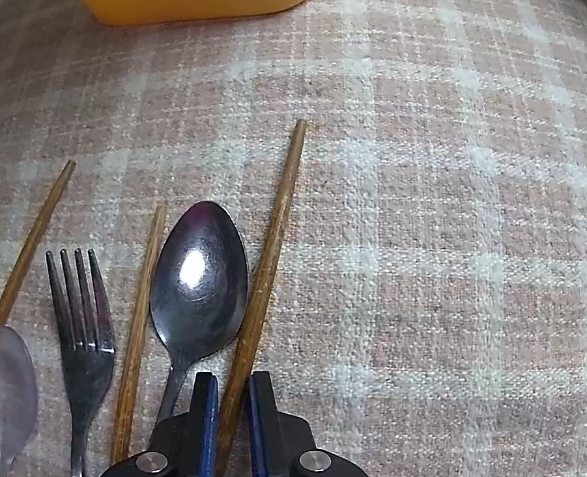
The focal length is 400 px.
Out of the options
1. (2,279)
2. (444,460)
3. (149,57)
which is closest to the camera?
(444,460)

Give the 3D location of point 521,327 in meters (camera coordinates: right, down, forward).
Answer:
(0.081, 0.028, 0.122)

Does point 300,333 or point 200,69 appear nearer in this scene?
point 300,333

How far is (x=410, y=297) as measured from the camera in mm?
128

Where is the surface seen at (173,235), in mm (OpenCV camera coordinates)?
(-39, -1, 128)

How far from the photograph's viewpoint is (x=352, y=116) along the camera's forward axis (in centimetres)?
14.7

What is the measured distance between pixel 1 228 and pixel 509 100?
23.0 cm

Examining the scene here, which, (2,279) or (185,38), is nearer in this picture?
(2,279)

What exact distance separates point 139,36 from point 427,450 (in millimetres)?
213

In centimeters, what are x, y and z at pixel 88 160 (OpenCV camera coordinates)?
(-8.5, -3.5, 15.2)

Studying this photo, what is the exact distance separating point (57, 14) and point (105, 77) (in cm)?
8.2

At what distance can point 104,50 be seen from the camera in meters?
0.170

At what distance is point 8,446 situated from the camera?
0.394ft

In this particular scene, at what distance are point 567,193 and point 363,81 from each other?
0.307ft

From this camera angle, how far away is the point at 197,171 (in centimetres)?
14.6

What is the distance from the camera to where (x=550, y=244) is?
0.129 m

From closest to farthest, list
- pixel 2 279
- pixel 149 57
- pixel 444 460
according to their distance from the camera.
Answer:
1. pixel 444 460
2. pixel 2 279
3. pixel 149 57

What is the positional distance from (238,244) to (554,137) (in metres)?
0.138

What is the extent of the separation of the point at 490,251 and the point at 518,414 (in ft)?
0.188

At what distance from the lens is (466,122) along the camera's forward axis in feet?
0.473

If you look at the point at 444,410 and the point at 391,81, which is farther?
the point at 391,81

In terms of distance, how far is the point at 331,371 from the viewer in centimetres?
12.3

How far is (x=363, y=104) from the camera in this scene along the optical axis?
0.487ft
